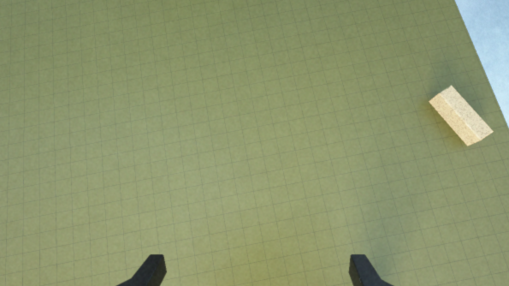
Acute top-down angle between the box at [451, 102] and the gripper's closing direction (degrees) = 57°
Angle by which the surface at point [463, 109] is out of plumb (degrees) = 90°
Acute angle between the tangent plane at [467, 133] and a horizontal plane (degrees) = 89°
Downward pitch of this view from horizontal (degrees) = 72°
